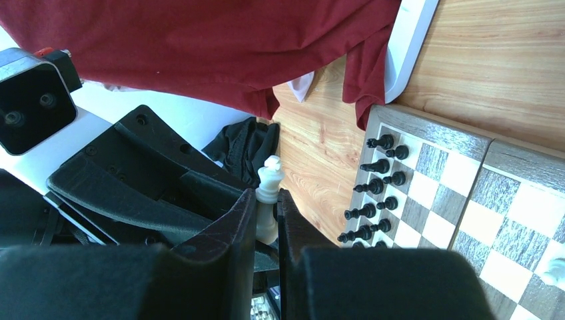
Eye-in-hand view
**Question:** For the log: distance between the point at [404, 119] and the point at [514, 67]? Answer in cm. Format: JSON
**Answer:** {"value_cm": 9.8}

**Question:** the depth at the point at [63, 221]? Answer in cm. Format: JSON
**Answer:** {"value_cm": 20.6}

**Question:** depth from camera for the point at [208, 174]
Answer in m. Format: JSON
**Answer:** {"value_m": 0.166}

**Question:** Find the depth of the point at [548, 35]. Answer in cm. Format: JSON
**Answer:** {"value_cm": 21.3}

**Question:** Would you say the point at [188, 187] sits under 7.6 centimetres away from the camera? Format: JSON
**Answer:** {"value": false}

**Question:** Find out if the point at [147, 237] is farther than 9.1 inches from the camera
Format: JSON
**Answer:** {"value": false}

